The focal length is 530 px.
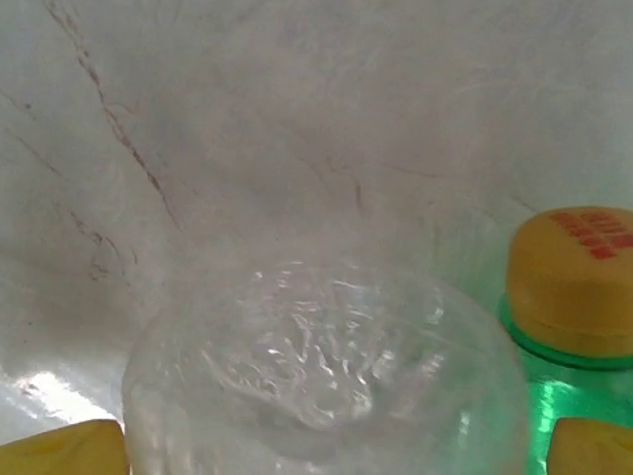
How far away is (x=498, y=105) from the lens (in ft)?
0.37

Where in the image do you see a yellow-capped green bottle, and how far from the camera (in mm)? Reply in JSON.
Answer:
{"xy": [594, 274], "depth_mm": 86}

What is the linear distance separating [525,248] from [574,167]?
1.65 inches

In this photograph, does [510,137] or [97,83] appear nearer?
[97,83]

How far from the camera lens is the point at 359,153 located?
0.354ft

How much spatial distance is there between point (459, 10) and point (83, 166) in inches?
3.02

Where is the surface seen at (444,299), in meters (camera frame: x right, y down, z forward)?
(0.030, 0.015, 0.123)

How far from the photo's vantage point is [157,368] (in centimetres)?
11.0

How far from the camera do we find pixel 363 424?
0.11 meters

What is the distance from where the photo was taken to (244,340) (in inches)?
4.39

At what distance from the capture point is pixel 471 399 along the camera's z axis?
0.380 ft

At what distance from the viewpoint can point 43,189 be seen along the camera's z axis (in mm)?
92

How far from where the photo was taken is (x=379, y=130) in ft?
0.35

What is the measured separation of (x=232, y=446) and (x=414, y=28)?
0.300ft

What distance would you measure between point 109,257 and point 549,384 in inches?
3.47

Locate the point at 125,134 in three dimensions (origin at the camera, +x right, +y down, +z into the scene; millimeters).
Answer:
(-33, -18, 93)

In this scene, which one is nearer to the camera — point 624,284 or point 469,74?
point 624,284
